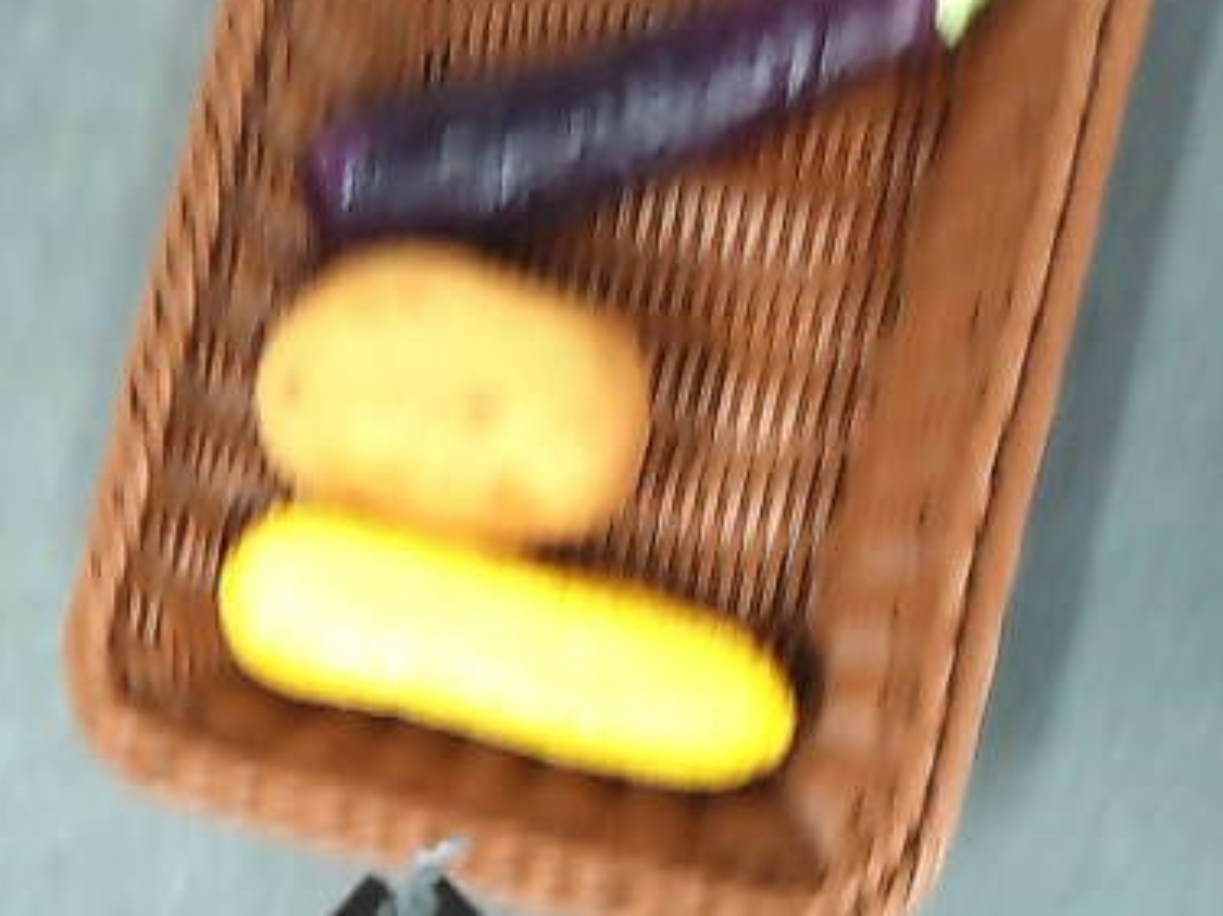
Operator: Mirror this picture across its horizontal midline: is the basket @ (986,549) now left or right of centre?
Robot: Right
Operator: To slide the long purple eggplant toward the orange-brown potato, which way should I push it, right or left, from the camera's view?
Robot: Left
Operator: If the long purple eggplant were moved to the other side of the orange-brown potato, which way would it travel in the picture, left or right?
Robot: Left
